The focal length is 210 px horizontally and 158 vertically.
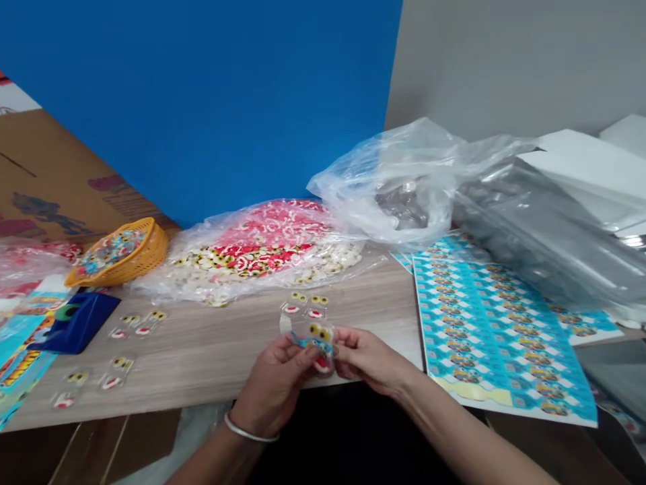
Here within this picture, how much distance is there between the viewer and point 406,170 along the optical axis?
53.7 centimetres

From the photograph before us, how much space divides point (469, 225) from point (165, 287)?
78.8cm

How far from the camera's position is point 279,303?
467 mm

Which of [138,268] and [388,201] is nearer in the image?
[138,268]

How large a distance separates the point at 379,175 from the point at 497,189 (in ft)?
0.90

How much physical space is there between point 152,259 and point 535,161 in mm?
991

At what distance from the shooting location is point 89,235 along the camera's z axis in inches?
26.00

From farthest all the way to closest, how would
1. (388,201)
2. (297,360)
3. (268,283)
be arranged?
(388,201) > (268,283) > (297,360)

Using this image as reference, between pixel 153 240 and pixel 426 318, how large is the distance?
2.187 feet

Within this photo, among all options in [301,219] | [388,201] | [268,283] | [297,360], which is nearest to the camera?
[297,360]

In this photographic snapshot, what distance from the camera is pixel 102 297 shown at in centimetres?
49.0

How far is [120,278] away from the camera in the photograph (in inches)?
19.12

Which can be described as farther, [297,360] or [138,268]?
[138,268]

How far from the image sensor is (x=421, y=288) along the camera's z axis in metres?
0.47

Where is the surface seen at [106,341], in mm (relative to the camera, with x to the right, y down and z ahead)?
(-479, 291, 437)

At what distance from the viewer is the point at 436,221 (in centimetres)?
53.7

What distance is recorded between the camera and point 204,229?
55.4 cm

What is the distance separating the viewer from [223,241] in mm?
575

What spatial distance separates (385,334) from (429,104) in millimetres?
1160

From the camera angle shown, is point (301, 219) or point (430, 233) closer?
point (430, 233)

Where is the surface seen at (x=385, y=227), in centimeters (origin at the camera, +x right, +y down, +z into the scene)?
(14.0, -4.4, 48.4)

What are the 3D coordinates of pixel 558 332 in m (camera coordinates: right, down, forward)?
(0.423, 0.215, 0.402)

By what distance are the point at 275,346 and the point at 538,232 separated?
20.54 inches
